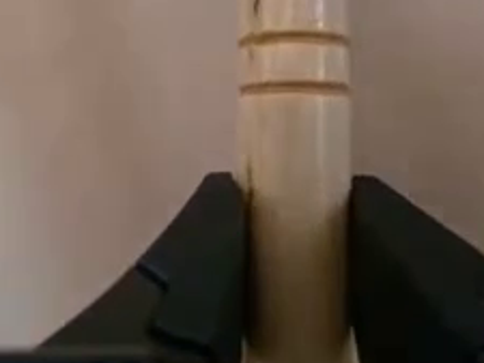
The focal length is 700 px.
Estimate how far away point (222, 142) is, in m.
0.128
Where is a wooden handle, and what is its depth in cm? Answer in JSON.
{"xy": [295, 54], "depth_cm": 9.6}
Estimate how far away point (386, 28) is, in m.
0.120
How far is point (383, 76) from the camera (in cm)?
12.0
